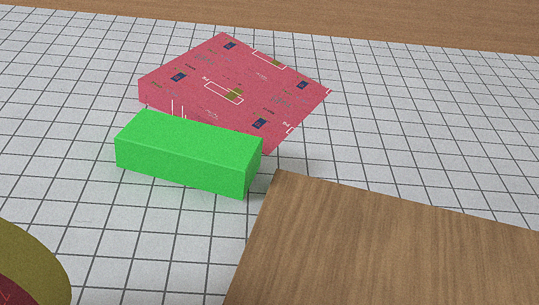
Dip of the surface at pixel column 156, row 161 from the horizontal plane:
90°
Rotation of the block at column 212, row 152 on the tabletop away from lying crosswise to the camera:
16°
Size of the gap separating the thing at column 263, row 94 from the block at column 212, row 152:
11 mm
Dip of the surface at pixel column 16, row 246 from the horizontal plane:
45°
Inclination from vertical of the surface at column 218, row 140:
90°
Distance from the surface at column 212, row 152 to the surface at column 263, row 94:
85 mm
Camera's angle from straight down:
54°
